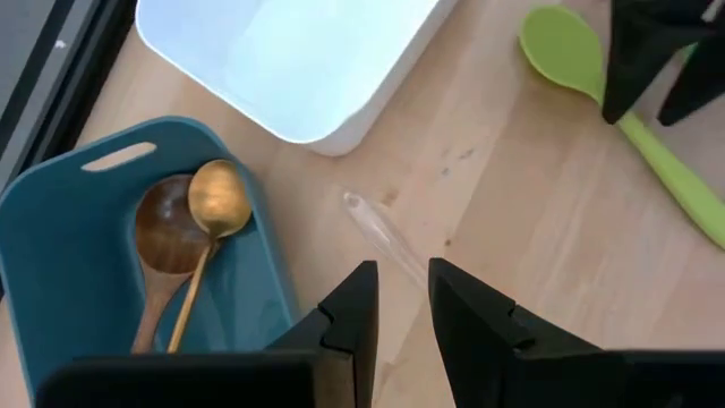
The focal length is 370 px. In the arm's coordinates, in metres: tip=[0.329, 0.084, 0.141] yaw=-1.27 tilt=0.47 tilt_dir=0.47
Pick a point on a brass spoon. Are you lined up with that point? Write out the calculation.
Brass spoon: at (218, 198)
Going straight down, the gripper lands at: (399, 258)
Offset right in the picture ≈ -0.120 m
Offset up in the picture ≈ 0.040 m
Picture right, in the arm's axes = (cos(yaw), sin(yaw)) = (cos(-1.27), sin(-1.27)) = (0.296, -0.955)
Picture up, in the arm's axes = (-sin(yaw), cos(yaw)) = (0.955, 0.296)
Move = offset right * picture right + offset up * picture up = -0.120 * (0.296, -0.955) + 0.040 * (0.955, 0.296) = (0.003, 0.126) m
Goal = tip + move = (0.329, 0.084) + (0.003, 0.126) = (0.332, 0.210) m
Distance to move = sqrt(0.003^2 + 0.126^2) = 0.126 m
Lined up (within 0.02 m)? 0.126 >= 0.02, so no
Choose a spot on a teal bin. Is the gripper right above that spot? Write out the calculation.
Teal bin: at (68, 237)
Going straight down, the gripper lands at: (399, 258)
Offset right in the picture ≈ -0.211 m
Offset up in the picture ≈ 0.015 m
Picture right, in the arm's axes = (cos(yaw), sin(yaw)) = (cos(-1.27), sin(-1.27)) = (0.296, -0.955)
Picture up, in the arm's axes = (-sin(yaw), cos(yaw)) = (0.955, 0.296)
Move = offset right * picture right + offset up * picture up = -0.211 * (0.296, -0.955) + 0.015 * (0.955, 0.296) = (-0.048, 0.206) m
Goal = tip + move = (0.329, 0.084) + (-0.048, 0.206) = (0.281, 0.290) m
Distance to move = sqrt((-0.048)^2 + 0.206^2) = 0.212 m
Lined up (within 0.02 m)? 0.212 >= 0.02, so no
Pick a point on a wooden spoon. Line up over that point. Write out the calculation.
Wooden spoon: at (159, 231)
Going straight down, the gripper lands at: (399, 258)
Offset right in the picture ≈ -0.163 m
Offset up in the picture ≈ 0.019 m
Picture right, in the arm's axes = (cos(yaw), sin(yaw)) = (cos(-1.27), sin(-1.27)) = (0.296, -0.955)
Picture up, in the arm's axes = (-sin(yaw), cos(yaw)) = (0.955, 0.296)
Move = offset right * picture right + offset up * picture up = -0.163 * (0.296, -0.955) + 0.019 * (0.955, 0.296) = (-0.030, 0.161) m
Goal = tip + move = (0.329, 0.084) + (-0.030, 0.161) = (0.299, 0.245) m
Distance to move = sqrt((-0.030)^2 + 0.161^2) = 0.164 m
Lined up to begin with (within 0.02 m)? 0.164 >= 0.02, so no
